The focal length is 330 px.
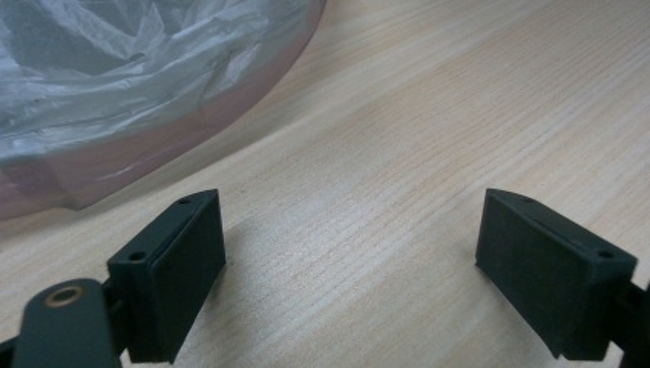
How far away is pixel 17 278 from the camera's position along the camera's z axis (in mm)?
100

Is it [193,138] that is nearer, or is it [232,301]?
[232,301]

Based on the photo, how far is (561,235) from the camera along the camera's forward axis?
0.065 metres

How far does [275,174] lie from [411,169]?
49mm

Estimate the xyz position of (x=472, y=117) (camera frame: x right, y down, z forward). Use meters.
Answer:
(0.059, -0.027, 0.133)

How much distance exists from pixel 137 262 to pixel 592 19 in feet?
0.721

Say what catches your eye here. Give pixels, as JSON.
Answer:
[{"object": "bag", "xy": [115, 85]}]

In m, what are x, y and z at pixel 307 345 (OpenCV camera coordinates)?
(-0.005, 0.045, 0.092)

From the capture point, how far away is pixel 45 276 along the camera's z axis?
3.95 inches

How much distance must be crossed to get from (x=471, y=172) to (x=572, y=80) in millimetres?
72

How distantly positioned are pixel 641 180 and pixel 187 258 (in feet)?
0.501

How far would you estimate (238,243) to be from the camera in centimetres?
10.6

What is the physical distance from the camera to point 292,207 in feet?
0.369

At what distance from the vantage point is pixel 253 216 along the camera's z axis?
0.111 metres

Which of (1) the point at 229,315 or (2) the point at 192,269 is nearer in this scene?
(2) the point at 192,269

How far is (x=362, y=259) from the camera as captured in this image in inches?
4.10

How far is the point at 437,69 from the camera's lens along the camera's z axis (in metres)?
0.146
